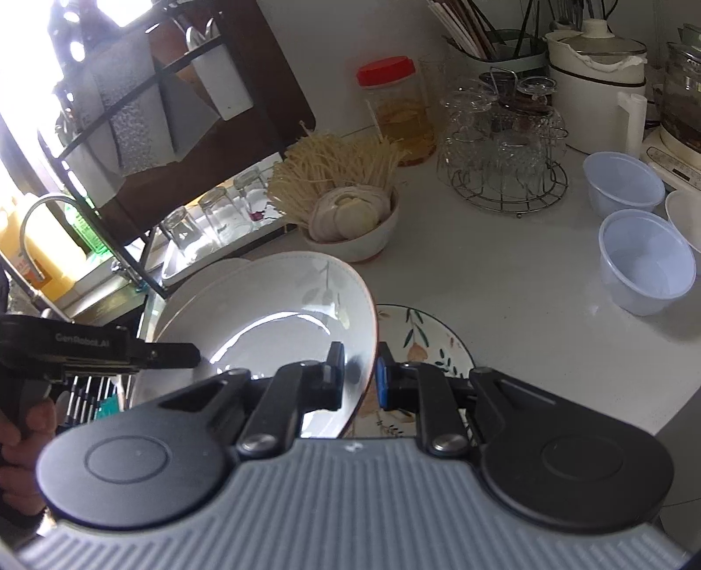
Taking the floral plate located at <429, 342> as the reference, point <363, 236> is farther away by 0.045 m.
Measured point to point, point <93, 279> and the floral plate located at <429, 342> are 0.783 m apart.
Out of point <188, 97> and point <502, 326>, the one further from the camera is point <188, 97>.
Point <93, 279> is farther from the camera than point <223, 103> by 0.266 m.
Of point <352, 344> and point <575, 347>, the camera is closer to point <352, 344>.
